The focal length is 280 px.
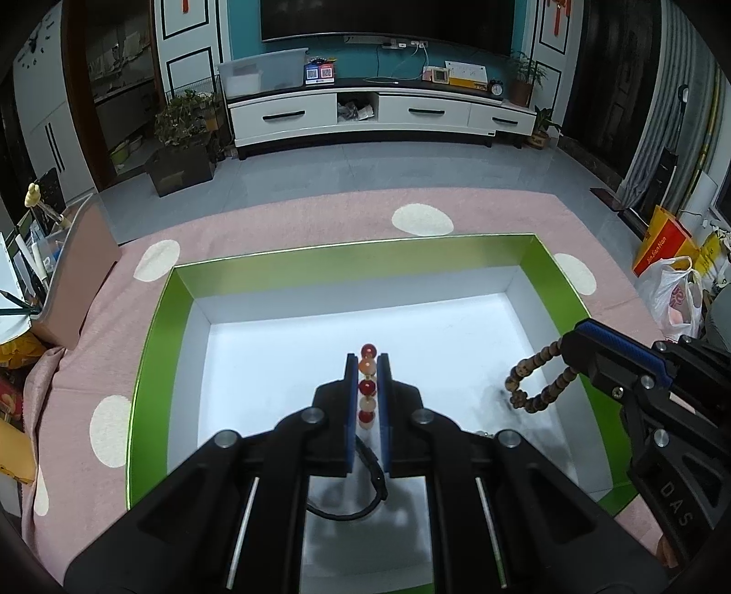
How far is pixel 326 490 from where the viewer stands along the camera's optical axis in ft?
0.461

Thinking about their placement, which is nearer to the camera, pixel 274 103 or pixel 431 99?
pixel 274 103

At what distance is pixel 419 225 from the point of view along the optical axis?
0.987 ft

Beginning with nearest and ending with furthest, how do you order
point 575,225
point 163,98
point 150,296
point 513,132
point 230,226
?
point 150,296
point 230,226
point 575,225
point 163,98
point 513,132

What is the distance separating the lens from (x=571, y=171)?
1.628m

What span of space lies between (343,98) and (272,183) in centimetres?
69.4

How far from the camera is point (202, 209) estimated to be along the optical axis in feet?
3.705

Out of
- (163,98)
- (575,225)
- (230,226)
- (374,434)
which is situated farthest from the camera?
(163,98)

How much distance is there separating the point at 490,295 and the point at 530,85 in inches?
89.04

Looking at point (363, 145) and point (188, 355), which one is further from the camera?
point (363, 145)

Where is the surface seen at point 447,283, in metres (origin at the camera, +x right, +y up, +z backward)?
(0.066, 0.005, -0.220)

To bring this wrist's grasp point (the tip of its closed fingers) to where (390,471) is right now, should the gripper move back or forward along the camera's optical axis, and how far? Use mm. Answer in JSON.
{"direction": "back", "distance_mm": 64}

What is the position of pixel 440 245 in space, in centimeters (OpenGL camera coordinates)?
(5.1, 3.0, -18.7)

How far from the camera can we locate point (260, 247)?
0.278 metres

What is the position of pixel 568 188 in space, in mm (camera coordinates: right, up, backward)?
(1343, 669, -1409)

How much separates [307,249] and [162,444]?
0.154 metres

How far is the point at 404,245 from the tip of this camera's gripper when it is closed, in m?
0.087

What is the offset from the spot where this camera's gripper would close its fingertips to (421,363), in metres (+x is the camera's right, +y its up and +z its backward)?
(0.042, -0.020, -0.070)

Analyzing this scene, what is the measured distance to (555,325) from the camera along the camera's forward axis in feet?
0.573

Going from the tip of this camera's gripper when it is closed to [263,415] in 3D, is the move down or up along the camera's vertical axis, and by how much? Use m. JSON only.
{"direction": "down", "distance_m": 0.052}

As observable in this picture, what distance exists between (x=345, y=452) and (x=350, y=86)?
1650 mm

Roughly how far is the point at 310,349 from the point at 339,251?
80 millimetres

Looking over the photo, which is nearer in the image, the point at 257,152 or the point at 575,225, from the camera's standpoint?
the point at 575,225

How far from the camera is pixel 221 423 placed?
0.539 feet

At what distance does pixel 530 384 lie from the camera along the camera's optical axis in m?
0.184

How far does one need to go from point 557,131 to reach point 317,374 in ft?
9.519

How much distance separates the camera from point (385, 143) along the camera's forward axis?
1575mm
